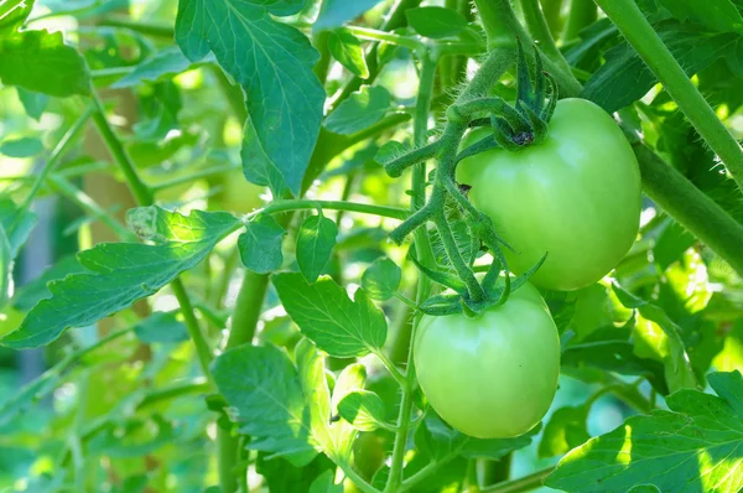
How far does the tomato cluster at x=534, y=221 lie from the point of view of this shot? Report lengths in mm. Approximately 472 millimetres.
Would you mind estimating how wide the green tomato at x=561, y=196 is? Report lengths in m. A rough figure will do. Best guess: 0.06 metres.
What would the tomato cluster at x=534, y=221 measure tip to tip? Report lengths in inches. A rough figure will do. Looks like 5 inches.
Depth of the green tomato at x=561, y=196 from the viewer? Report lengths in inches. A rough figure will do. Somewhere near 18 inches.
